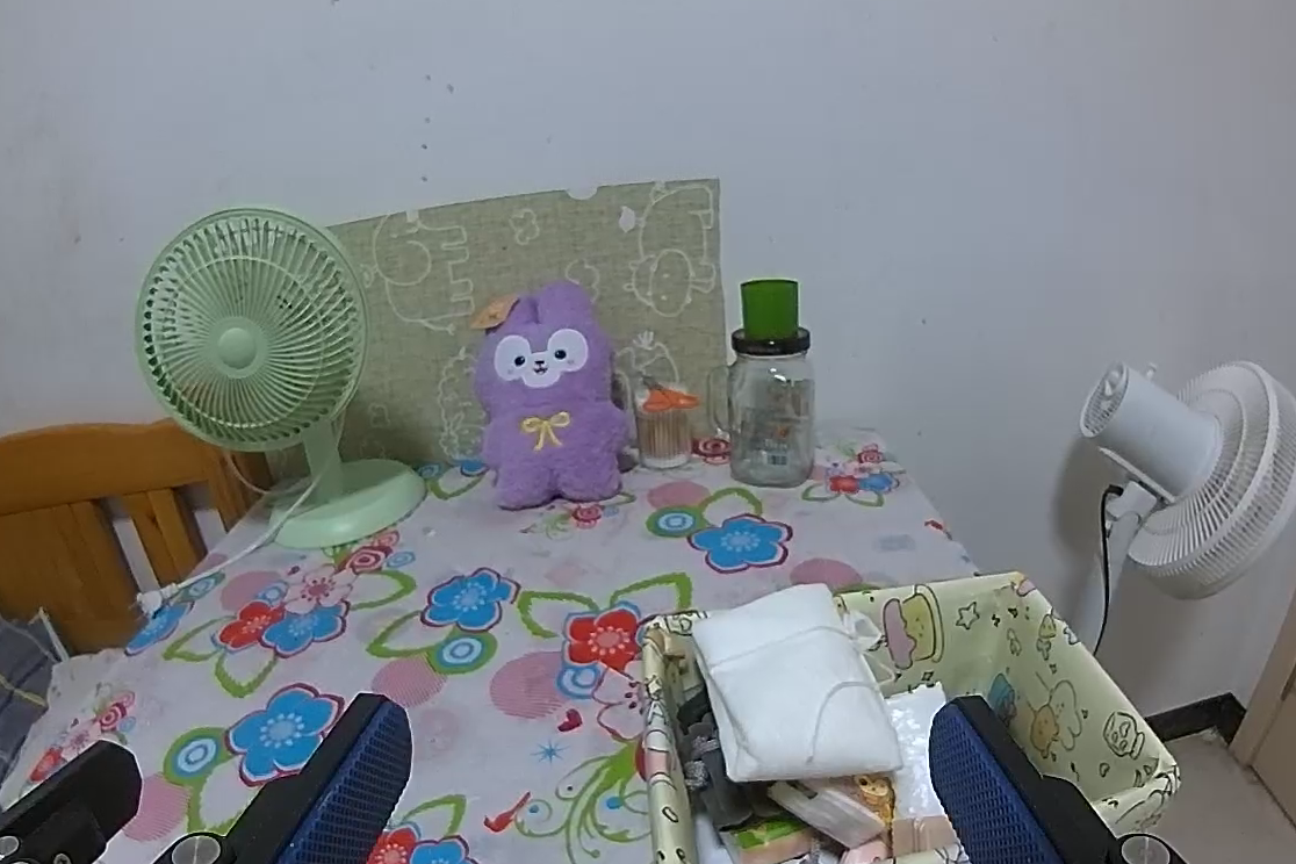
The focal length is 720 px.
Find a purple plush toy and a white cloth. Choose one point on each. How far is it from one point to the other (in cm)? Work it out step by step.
Purple plush toy: pixel (541, 376), depth: about 65.1 cm
White cloth: pixel (799, 706), depth: about 25.5 cm
Offset across the image: about 25.7 cm
Depth offset = 65.1 - 25.5 = 39.6 cm
Distance = sqrt(offset across the image^2 + depth offset^2) = sqrt(25.7^2 + 39.6^2) = 47.2 cm
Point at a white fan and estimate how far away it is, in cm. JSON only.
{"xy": [1211, 454], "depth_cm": 61.3}
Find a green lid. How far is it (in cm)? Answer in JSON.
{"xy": [767, 302], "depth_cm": 60.1}
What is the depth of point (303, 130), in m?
0.61
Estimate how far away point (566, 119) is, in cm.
63.8
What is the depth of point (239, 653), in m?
0.47
